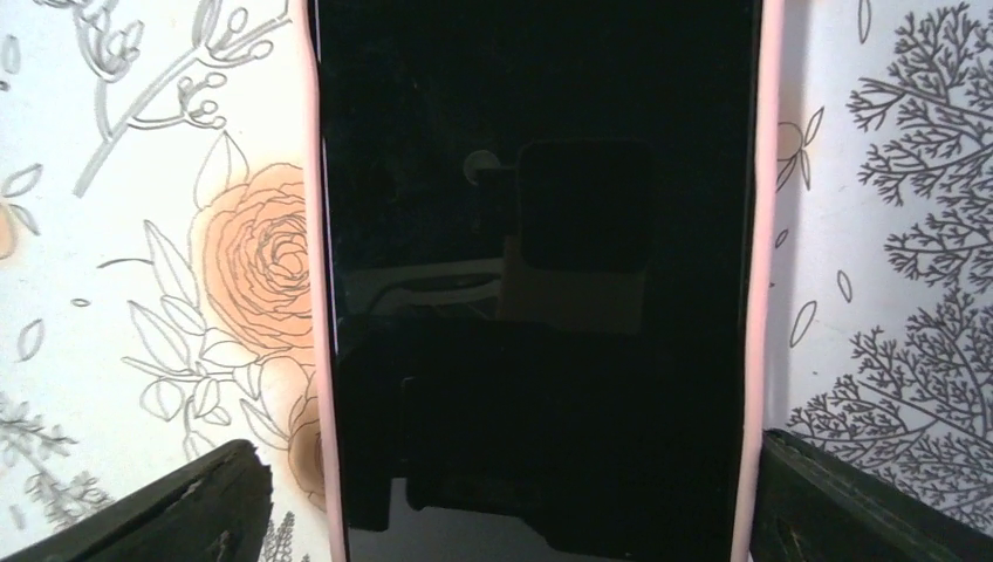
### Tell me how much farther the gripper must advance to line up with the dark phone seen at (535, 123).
About 0.8in.

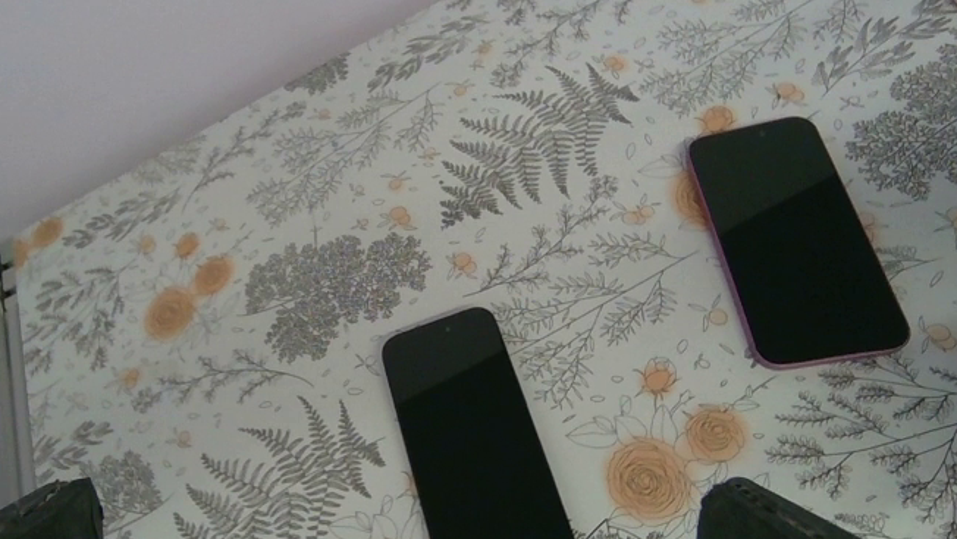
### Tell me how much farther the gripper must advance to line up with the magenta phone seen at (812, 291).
About 9.0in.

